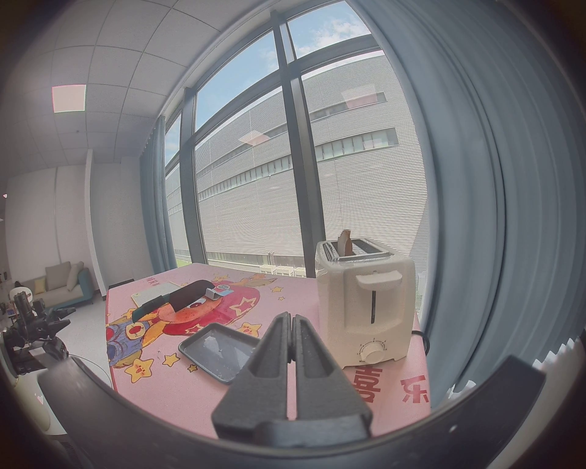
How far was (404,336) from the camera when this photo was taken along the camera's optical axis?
0.561ft

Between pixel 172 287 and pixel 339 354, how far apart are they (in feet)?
2.26

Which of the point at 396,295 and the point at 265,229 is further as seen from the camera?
the point at 265,229

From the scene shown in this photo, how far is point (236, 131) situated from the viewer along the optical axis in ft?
3.69

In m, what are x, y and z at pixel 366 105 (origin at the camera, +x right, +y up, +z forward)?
(0.391, 0.679, 0.647)

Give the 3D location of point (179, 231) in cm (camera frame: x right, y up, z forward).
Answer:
(-158.4, 3.8, 194.1)

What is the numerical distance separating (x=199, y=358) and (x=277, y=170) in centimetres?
100.9

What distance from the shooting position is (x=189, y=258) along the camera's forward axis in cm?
188.2

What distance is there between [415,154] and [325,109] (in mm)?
548

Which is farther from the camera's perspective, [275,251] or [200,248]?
[200,248]

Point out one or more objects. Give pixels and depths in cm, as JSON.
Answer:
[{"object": "bread", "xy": [344, 243], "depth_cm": 26.0}, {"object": "toaster", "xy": [366, 305], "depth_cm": 17.5}]

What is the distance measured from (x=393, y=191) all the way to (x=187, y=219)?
1882mm

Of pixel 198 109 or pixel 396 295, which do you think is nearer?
pixel 396 295

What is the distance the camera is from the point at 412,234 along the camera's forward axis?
667 millimetres

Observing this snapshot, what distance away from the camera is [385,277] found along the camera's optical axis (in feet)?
0.52

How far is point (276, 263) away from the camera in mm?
1133

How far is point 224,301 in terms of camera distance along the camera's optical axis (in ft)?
1.45

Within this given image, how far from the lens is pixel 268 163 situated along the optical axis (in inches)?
39.93
